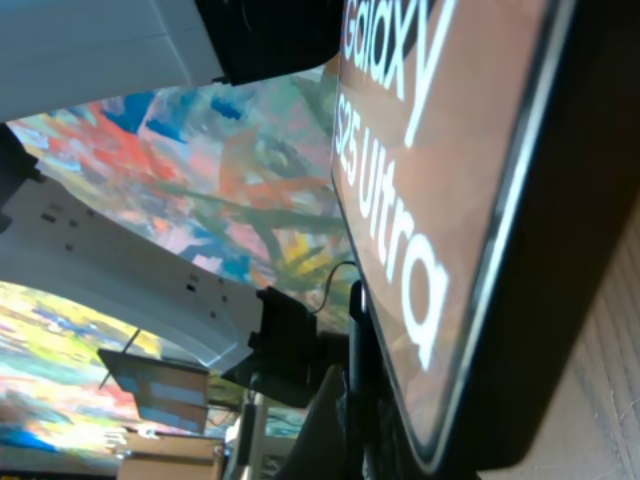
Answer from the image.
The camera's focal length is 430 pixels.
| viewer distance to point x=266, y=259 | 133.2 cm. |
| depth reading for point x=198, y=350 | 34.0 cm. |
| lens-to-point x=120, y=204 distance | 119.3 cm. |
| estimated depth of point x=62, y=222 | 29.1 cm. |
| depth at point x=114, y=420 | 306.1 cm. |
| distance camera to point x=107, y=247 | 30.5 cm. |
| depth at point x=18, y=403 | 290.7 cm. |
